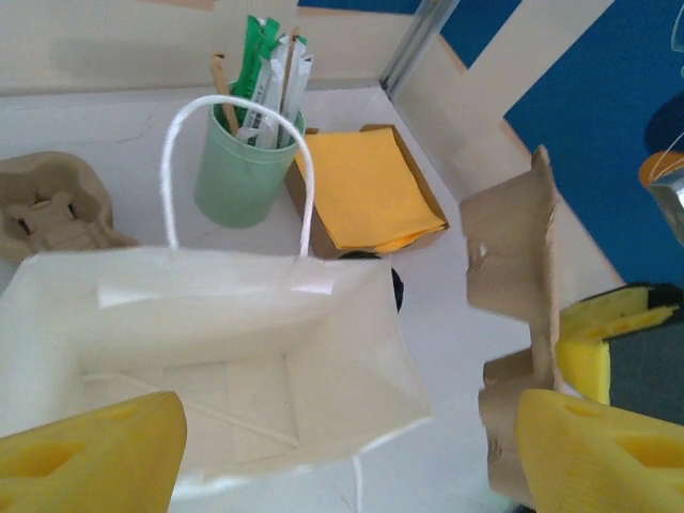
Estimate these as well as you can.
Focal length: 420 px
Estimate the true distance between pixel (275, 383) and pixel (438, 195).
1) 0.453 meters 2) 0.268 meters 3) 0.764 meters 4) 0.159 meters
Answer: 1) 0.453 meters
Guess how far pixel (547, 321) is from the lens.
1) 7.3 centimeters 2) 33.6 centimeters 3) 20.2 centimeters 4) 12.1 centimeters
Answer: 3) 20.2 centimeters
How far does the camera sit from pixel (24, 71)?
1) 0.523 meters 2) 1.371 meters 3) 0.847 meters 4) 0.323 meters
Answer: 1) 0.523 meters
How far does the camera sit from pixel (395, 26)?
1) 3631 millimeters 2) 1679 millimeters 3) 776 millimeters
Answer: 3) 776 millimeters
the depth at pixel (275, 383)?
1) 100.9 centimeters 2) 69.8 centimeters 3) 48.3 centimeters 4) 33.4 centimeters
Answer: 3) 48.3 centimeters
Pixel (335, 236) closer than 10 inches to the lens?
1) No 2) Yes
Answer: 1) No
